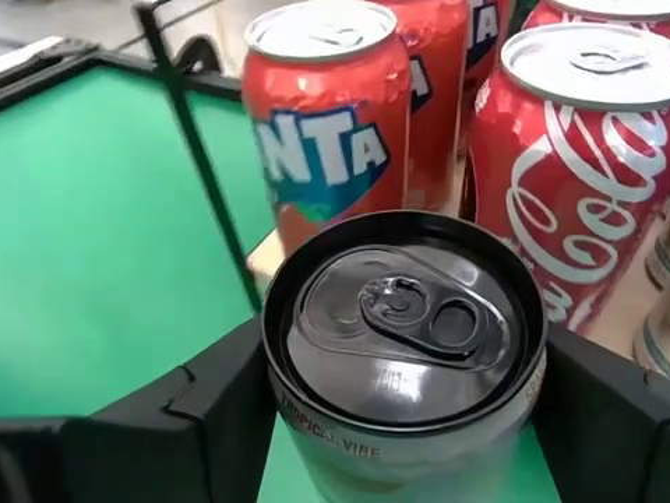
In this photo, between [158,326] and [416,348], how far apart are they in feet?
0.803

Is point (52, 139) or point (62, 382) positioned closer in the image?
point (62, 382)

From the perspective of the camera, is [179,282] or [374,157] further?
[179,282]

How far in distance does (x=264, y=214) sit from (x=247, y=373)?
28.8cm

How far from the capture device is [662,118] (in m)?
0.112

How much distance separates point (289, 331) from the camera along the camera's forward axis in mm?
90

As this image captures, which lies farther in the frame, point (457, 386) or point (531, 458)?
point (531, 458)

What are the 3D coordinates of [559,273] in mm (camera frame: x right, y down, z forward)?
(72, 7, 143)

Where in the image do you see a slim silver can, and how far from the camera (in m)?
[395,322], 0.085 m

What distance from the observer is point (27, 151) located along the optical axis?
0.462 m

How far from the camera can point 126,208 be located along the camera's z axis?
0.383 meters

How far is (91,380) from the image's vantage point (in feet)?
0.875

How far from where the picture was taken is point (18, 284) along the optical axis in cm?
33.1

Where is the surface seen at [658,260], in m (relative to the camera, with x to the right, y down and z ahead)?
(0.155, 0.004, 0.209)

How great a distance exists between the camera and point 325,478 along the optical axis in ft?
0.296

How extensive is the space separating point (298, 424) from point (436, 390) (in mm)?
25

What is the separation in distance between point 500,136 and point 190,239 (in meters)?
0.271

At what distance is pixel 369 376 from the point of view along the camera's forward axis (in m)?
0.080
